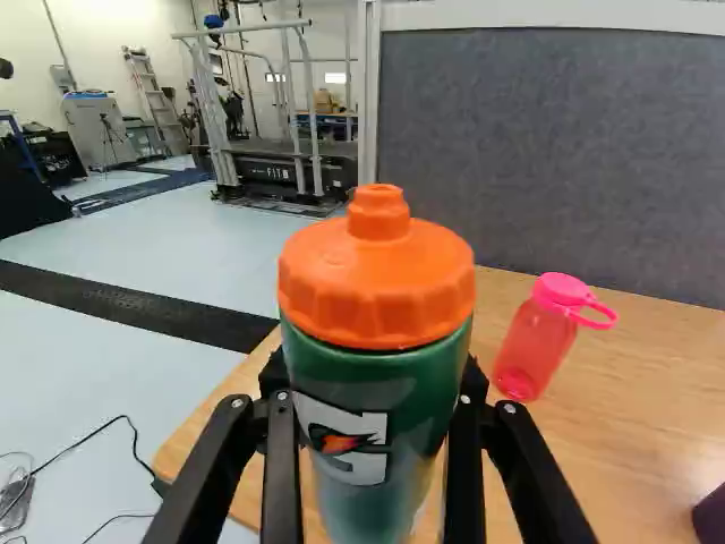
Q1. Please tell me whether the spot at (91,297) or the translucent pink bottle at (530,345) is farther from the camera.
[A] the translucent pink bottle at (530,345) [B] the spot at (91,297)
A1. B

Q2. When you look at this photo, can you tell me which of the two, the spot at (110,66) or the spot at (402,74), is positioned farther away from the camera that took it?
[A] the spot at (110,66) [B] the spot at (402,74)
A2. A

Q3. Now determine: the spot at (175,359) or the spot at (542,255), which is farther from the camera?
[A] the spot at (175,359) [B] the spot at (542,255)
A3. A

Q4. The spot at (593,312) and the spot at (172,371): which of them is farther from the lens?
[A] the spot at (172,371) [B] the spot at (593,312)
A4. A

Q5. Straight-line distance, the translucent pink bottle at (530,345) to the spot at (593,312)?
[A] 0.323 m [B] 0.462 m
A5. A

